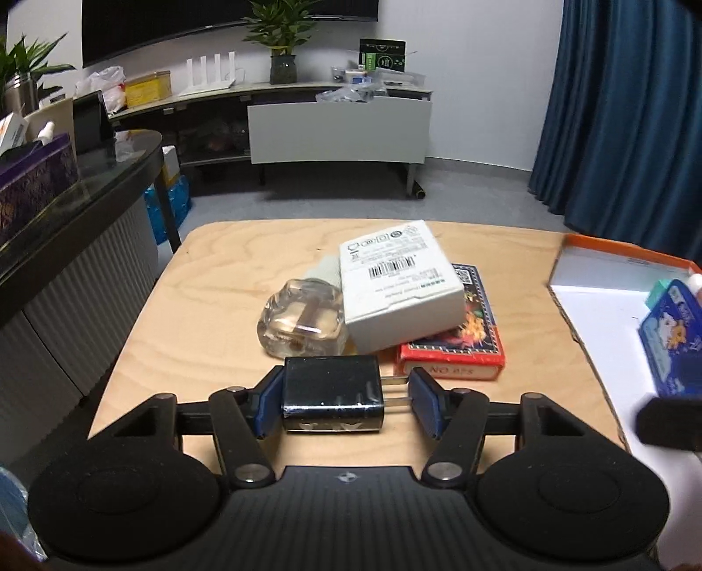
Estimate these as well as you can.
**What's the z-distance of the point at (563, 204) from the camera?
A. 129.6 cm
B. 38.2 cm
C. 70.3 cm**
A

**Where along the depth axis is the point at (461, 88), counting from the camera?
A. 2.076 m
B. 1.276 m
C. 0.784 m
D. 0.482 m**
B

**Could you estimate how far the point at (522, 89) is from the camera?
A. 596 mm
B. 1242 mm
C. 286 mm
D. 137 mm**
B

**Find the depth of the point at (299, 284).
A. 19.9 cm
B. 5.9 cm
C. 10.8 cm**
A

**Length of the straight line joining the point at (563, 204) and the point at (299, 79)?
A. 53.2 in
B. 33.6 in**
A

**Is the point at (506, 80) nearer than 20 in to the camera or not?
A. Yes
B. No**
B

